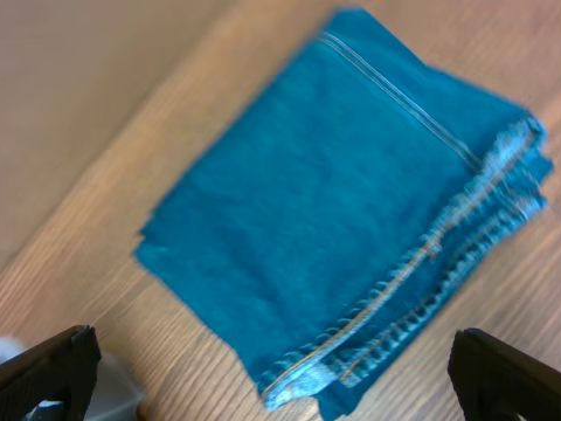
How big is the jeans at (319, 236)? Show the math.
True size ≈ 29.8 cm
Opposite edges: (223, 339), (465, 82)
Size in pixels = sqrt((465 - 223)^2 + (339 - 82)^2) = 353 px
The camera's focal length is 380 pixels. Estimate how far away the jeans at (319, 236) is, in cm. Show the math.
Depth = focal length * true size / size in pixels = 380 * 29.8 / 353 = 32.1 cm
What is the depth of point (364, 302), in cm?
30.0
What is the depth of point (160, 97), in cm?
47.9
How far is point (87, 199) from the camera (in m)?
0.471
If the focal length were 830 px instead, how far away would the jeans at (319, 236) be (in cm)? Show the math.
Depth = focal length * true size / size in pixels = 830 * 29.8 / 353 = 70.1 cm
